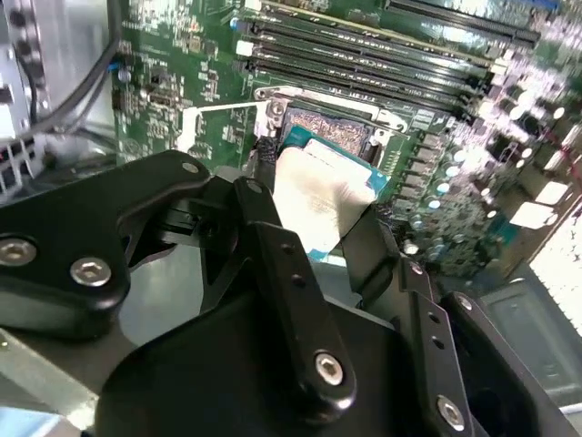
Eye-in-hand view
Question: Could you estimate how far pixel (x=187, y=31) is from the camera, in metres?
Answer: 0.212

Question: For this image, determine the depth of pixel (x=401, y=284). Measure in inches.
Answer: 4.3

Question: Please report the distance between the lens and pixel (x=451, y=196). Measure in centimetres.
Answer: 27.0

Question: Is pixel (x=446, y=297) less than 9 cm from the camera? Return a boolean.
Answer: false

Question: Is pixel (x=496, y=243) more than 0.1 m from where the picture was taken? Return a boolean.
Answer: true

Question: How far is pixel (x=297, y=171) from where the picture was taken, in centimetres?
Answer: 14.1

